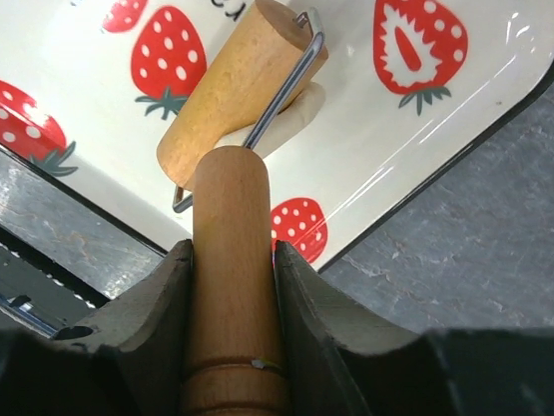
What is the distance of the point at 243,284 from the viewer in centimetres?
11.8

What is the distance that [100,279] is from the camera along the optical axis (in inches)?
13.64

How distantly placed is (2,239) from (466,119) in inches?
13.71

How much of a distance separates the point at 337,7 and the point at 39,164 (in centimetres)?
21.4

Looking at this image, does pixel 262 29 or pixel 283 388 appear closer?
pixel 283 388

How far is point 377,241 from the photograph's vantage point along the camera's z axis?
0.30m

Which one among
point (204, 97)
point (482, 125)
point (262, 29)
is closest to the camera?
point (262, 29)

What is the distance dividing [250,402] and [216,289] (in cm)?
3.1

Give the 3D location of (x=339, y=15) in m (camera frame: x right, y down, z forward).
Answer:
(0.032, -0.099, 0.224)

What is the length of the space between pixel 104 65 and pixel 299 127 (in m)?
0.12

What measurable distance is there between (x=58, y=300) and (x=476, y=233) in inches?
13.16

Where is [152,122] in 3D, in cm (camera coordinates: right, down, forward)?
(-7.8, -5.3, 26.4)

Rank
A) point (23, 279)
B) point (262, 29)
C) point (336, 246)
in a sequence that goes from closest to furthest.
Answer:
point (262, 29) → point (336, 246) → point (23, 279)

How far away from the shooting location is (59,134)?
0.27 meters

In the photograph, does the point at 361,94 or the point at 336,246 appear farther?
the point at 336,246

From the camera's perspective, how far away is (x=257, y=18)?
16.9 centimetres

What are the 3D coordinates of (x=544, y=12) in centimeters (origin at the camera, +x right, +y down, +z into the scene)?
(12.9, -9.5, 21.7)

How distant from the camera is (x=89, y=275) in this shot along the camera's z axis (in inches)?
13.63

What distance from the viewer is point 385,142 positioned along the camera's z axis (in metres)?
0.26

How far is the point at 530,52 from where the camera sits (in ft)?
0.74

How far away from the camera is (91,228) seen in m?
0.32

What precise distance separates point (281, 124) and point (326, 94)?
0.04 meters
